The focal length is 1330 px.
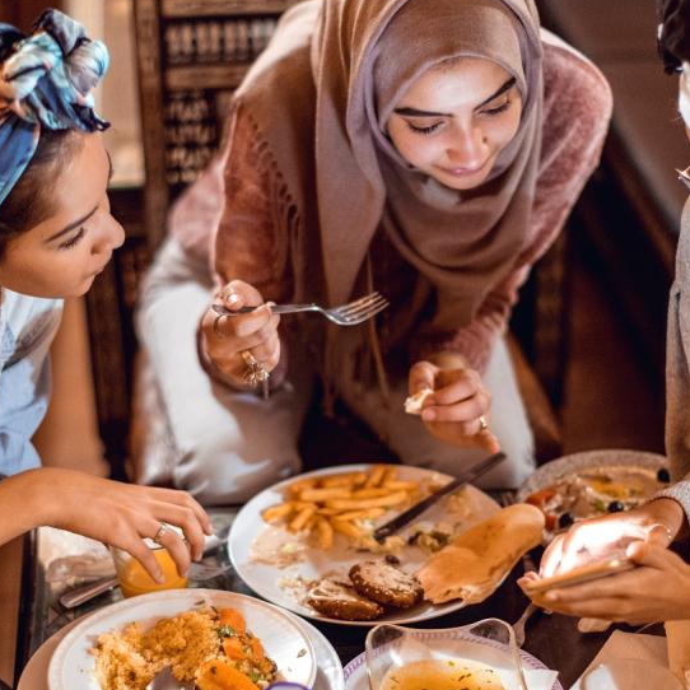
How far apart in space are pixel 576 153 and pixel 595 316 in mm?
1696

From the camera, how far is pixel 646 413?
132 inches

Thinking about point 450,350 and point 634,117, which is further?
point 634,117

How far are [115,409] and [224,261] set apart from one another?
0.88 meters

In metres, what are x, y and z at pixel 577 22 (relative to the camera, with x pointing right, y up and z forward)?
(0.65, 0.91, 3.72)

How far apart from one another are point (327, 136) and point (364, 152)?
0.21ft

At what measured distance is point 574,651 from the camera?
1500 mm

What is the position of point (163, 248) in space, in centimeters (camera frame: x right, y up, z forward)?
(-37, 20, 274)

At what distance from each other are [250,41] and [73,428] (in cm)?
118

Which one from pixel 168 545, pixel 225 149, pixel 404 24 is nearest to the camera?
pixel 168 545

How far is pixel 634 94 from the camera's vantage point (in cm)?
331

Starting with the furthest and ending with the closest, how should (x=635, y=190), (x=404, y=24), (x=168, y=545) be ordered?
(x=635, y=190), (x=404, y=24), (x=168, y=545)

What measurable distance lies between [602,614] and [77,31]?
86cm

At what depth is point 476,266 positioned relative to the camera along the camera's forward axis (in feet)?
7.43

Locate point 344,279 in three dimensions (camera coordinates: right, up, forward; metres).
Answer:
(0.00, 0.11, 2.22)

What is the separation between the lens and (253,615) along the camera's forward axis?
4.87ft

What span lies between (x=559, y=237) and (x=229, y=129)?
0.87 m

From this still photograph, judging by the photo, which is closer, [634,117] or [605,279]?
[634,117]

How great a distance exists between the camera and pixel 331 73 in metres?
2.06

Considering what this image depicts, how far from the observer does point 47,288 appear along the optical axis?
1.61 meters

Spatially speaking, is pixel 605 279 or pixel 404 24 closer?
pixel 404 24

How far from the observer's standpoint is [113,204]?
2.94 metres

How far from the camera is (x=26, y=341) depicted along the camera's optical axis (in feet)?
6.15
